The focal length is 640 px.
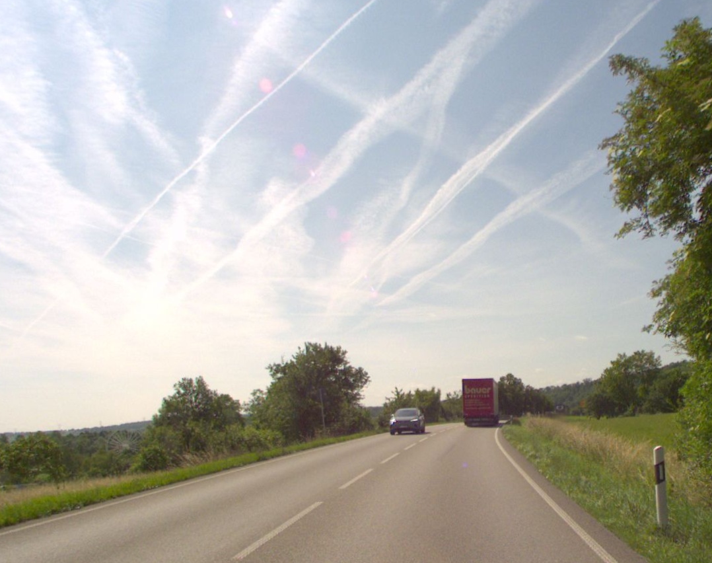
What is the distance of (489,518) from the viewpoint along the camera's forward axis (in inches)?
318

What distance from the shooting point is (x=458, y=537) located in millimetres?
6925

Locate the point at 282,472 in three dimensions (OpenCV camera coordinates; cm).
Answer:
(-181, 470, 1564)

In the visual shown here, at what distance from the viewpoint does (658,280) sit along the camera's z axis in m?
11.3

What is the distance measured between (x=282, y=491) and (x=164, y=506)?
7.09 feet

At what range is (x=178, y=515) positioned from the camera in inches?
367

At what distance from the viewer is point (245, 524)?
834cm

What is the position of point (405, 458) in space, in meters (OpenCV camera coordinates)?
(1.50, 5.29, 18.70)

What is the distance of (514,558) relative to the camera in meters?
5.81

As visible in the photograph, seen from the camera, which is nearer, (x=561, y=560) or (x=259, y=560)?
(x=561, y=560)

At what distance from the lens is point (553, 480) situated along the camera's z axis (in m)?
12.0

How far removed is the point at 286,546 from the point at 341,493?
446cm

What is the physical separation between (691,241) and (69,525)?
955 centimetres

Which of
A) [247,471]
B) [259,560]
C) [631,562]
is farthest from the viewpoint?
[247,471]

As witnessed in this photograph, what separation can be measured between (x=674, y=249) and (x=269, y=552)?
23.3 feet

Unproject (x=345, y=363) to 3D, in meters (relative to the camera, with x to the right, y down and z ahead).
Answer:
(-0.71, 6.32, 48.84)

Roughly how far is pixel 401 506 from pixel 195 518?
3.01 metres

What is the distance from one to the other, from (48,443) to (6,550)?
848 inches

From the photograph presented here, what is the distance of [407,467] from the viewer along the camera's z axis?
15.9 m

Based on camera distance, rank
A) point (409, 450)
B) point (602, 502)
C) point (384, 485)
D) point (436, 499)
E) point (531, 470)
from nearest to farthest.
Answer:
point (602, 502)
point (436, 499)
point (384, 485)
point (531, 470)
point (409, 450)

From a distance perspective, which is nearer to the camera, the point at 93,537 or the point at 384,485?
the point at 93,537

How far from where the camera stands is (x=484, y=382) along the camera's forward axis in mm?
49927

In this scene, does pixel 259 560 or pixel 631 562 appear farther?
pixel 259 560
